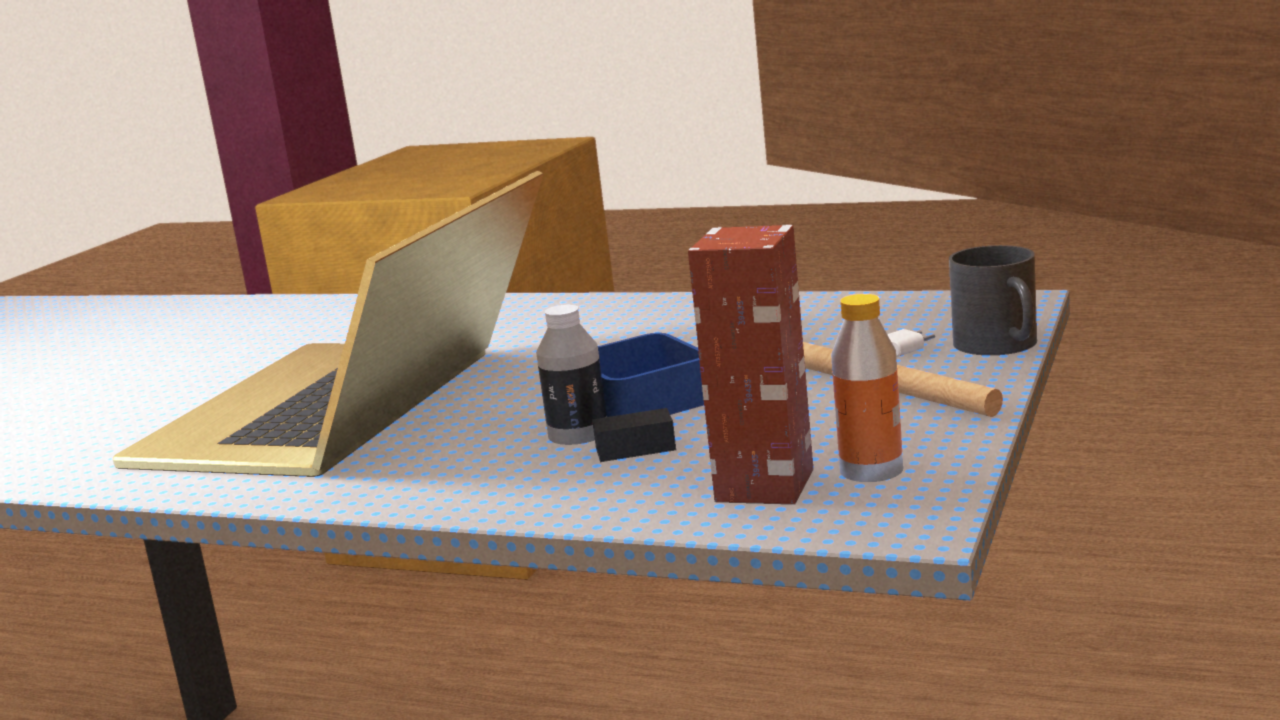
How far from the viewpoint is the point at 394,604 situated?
9.426 feet

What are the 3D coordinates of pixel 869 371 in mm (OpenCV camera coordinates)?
(177, 9, 1112)

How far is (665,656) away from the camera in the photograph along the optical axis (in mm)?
2557

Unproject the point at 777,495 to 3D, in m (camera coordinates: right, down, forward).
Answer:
(0.106, 0.105, 1.118)

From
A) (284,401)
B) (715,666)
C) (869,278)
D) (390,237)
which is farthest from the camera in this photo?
(869,278)

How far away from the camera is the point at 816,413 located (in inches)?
51.14

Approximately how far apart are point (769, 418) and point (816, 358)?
30.1cm

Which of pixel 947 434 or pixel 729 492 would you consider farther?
pixel 947 434

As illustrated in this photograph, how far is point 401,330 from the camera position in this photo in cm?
131.7

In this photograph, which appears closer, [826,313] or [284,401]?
[284,401]

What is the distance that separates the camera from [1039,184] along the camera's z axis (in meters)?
5.354

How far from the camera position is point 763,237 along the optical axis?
3.560 ft

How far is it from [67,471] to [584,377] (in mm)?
516

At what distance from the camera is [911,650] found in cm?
248.1

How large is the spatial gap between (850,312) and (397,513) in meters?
0.405

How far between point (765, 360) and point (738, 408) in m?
0.046

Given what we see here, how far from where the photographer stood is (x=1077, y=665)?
93.56 inches
